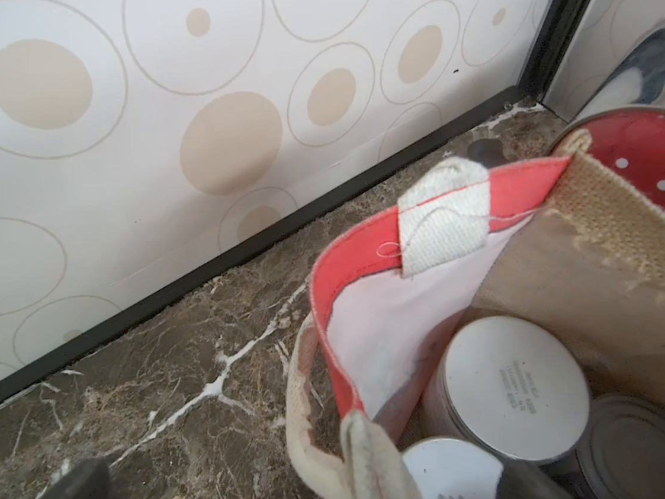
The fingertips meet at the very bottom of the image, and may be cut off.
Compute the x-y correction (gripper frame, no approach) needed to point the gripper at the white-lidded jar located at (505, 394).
12.2 cm right / 9.2 cm down
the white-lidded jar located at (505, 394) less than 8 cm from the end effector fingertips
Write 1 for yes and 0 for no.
0
